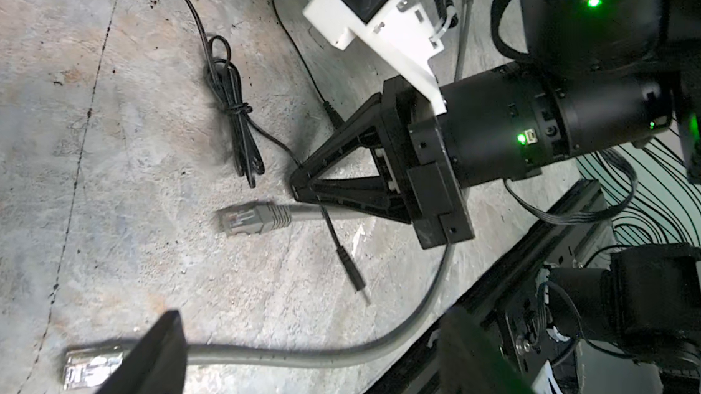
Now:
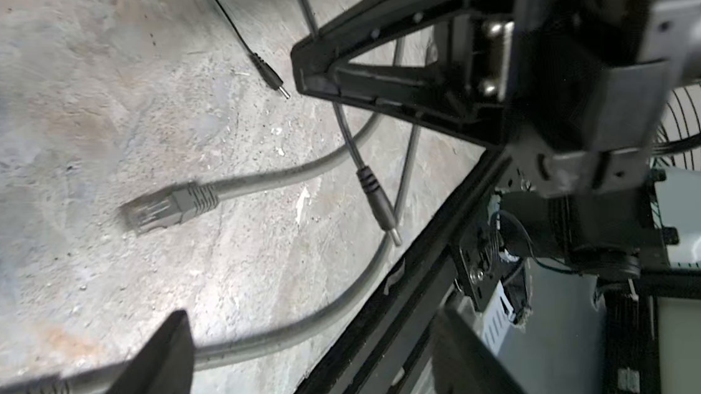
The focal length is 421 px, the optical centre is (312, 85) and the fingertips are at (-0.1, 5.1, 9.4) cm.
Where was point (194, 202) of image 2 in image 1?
[273, 217]
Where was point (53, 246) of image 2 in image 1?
[166, 232]
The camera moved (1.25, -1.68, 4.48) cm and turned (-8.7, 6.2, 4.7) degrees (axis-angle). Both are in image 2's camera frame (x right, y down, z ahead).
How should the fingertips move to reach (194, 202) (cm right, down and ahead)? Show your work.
In image 1: (273, 217)
Lens distortion: small
Without the rotation = (273, 217) rotated by (8.7, -6.2, -4.7) degrees = (237, 155)
Shift in y = 155 − 202 = -47 px
Pixels from centre = 155 − 85 = 70 px
Depth = (focal length × move down − pixels from centre × move ahead) / shift = (421 × (-1.68) − 70 × 4.48) / (-47) = (-707.28 − 313.6) / (-47) = -1020.88 / (-47) = 21.7 cm
Right of the camera ≈ -6.1 cm
Down from the camera ≈ 5.6 cm
Offset = (right, down, depth) − fingertips = (-6.1, 5.6, 21.7) − (-0.1, 5.1, 9.4) = (-6.0, 0.5, 12.3) cm
Between the fingers? no
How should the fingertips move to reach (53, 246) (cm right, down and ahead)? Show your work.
In image 1: (166, 232)
Lens distortion: small
Without the rotation = (166, 232) rotated by (8.7, -6.2, -4.7) degrees = (131, 181)
Shift in x = 131 − 53 = 78 px
Pixels from centre = 131 − 312 = -181 px
Depth = (focal length × move right − pixels from centre × move ahead) / shift = (421 × 1.25 − (-181) × 4.48) / 78 = (526.25 − (-810.88)) / 78 = 1337.13 / 78 = 17.1 cm
Right of the camera ≈ -10.5 cm
Down from the camera ≈ 6.1 cm
Offset = (right, down, depth) − fingertips = (-10.5, 6.1, 17.1) − (-0.1, 5.1, 9.4) = (-10.4, 1.0, 7.7) cm
Between the fingers? no
